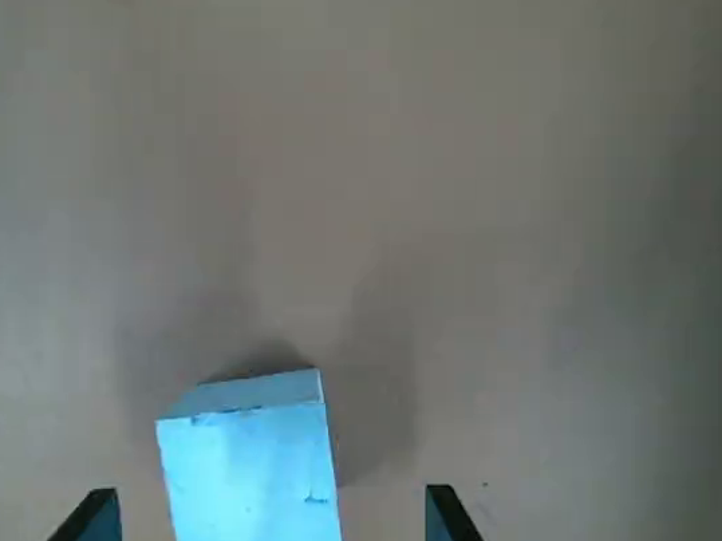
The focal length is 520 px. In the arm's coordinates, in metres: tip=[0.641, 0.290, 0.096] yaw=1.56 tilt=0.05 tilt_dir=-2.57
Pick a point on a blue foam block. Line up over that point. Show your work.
Blue foam block: pixel (251, 470)
Spot straight below the gripper: (285, 452)
Offset right in the image ≈ -0.013 m
Offset up in the image ≈ -0.007 m
Image right, in the arm's axes = (cos(yaw), sin(yaw)) = (cos(1.56), sin(1.56)) = (0.011, 1.000)
Image up, in the arm's axes = (-sin(yaw), cos(yaw)) = (-1.000, 0.011)
Move = offset right × image right + offset up × image up = -0.013 × (0.011, 1.000) + (-0.007) × (-1.000, 0.011) = (0.007, -0.013) m
New position = tip + move = (0.641, 0.290) + (0.007, -0.013) = (0.648, 0.277) m
Distance to move = √(0.007² + (-0.013)²) = 0.015 m
Lined up already (within 0.02 m)? 0.015 < 0.02, so yes
